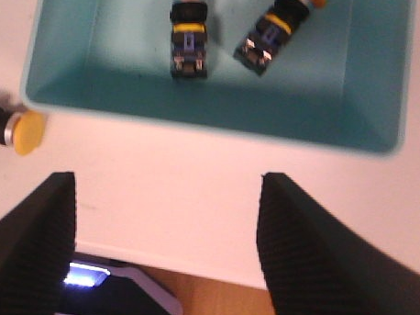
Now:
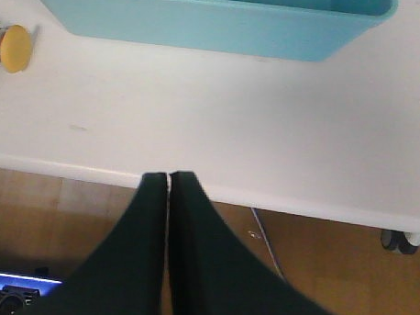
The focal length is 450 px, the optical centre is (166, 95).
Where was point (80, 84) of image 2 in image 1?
[90, 163]
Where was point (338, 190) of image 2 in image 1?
hidden
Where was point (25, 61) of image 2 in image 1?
[37, 141]
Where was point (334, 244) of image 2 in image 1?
hidden
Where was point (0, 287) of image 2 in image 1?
hidden
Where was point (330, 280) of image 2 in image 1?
hidden
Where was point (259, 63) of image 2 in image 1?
[266, 148]
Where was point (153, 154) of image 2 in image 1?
[160, 237]
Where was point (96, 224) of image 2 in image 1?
hidden
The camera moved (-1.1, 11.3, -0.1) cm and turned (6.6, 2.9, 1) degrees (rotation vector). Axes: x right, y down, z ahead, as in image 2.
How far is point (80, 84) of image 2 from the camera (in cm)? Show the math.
Match in image 1: (90, 163)
Lens distortion: small
Corrected for the turn = (90, 163) rotated by (-6.6, -2.9, -1) degrees = (66, 220)
Disparity in y = 220 - 84 = 136 px
Pixels from centre = 220 - 95 = 125 px
Depth = (focal length * move down - pixels from centre * move ahead) / disparity = (450 * 11.3 - 125 * (-0.1)) / 136 = (5085 - (-12.5)) / 136 = 5097.5 / 136 = 37.5 cm
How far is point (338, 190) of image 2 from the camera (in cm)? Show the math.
Match in image 1: hidden, so can't triangulate
Depth ~ 35.2 cm
